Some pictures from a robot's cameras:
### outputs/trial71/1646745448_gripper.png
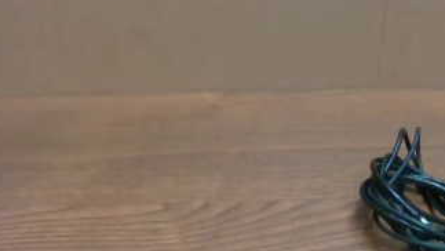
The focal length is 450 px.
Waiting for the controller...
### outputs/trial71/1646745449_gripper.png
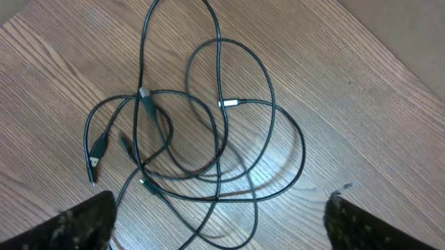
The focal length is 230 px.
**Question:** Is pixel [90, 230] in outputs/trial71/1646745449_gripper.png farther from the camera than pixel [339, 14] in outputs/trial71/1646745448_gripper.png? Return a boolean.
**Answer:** False

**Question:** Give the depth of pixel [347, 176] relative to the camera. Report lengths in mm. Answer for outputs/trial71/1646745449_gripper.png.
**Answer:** 356

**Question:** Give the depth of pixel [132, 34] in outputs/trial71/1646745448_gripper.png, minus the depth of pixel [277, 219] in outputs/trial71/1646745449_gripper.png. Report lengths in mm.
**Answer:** 263

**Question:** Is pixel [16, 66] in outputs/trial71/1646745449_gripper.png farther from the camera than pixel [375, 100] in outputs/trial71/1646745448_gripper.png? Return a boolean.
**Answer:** False

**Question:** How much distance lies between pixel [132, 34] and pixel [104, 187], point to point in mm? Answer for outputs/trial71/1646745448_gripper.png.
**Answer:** 241

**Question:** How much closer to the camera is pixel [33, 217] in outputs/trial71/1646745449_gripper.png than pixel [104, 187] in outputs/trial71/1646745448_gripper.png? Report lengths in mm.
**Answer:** 126

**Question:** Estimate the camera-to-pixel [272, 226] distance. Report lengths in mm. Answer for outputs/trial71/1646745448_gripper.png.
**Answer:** 368

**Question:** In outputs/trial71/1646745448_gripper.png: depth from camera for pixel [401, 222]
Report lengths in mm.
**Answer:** 311

